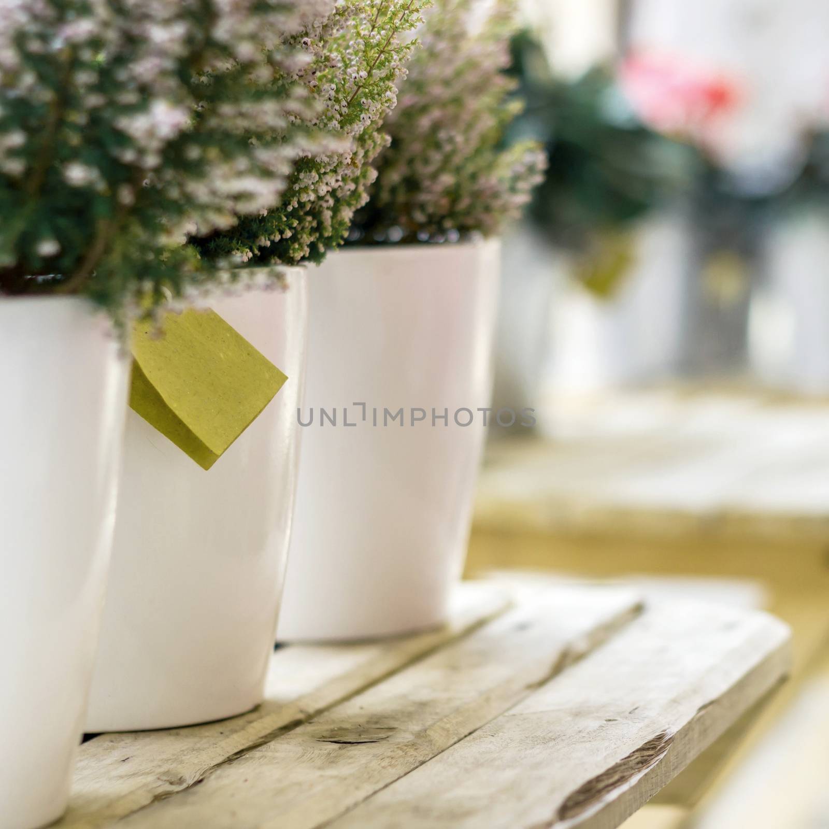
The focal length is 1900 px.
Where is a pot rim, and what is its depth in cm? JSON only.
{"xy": [417, 248], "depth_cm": 71.8}
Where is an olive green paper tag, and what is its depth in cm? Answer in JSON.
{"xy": [199, 382], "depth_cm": 60.4}
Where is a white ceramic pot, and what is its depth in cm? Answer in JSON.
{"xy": [203, 551], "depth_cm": 62.5}
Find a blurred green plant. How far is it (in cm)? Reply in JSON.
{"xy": [592, 164], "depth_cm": 129.8}
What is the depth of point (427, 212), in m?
0.73
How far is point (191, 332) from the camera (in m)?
0.61
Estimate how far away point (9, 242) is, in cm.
51.3
